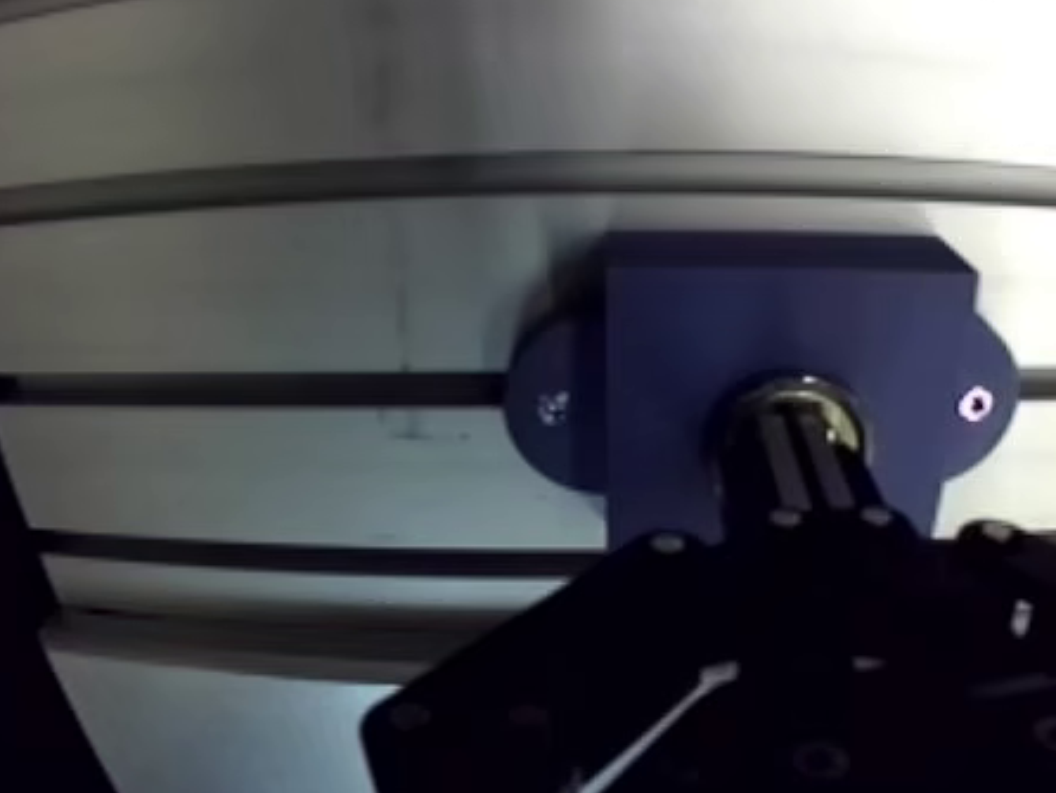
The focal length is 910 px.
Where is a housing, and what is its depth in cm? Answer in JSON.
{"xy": [659, 353], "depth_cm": 17.7}
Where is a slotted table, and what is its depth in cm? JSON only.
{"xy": [221, 126], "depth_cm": 17.8}
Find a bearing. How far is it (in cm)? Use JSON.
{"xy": [796, 394], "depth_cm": 17.7}
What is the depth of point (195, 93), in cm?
17.4
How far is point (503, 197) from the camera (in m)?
0.188
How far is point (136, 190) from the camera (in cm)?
18.8
